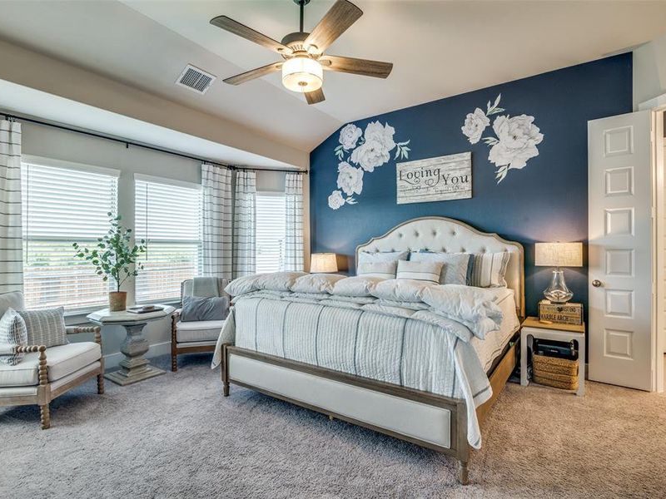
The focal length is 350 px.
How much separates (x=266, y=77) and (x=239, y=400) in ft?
10.9

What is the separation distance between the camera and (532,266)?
371cm

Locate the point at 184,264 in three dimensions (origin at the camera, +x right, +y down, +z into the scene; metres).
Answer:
(-1.99, 0.21, 4.69)

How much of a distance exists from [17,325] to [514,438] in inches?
142

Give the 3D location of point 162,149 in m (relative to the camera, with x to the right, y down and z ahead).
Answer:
(-2.12, -1.25, 4.37)

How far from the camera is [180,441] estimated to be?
7.48 ft

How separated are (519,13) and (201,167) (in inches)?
155

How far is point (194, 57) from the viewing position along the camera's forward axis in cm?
329

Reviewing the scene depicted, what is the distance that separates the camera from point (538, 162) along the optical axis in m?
3.68

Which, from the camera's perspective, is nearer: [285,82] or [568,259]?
[285,82]

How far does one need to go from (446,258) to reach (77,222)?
3960mm

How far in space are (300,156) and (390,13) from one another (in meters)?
2.82

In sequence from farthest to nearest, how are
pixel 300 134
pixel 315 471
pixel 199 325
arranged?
pixel 300 134
pixel 199 325
pixel 315 471

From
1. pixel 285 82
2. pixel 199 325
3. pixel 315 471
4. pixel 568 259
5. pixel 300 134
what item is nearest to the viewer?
pixel 315 471

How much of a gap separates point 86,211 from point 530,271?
4.84 m

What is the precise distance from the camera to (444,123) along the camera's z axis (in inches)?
168

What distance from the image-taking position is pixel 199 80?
3511 millimetres

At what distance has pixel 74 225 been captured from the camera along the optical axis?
3.70 metres

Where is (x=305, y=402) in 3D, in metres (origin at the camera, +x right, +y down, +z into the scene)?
(-0.19, 1.08, 2.45)

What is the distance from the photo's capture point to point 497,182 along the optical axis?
3.93m

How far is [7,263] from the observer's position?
10.3ft

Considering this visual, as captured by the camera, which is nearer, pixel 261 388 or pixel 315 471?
pixel 315 471

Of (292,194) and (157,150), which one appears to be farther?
(292,194)
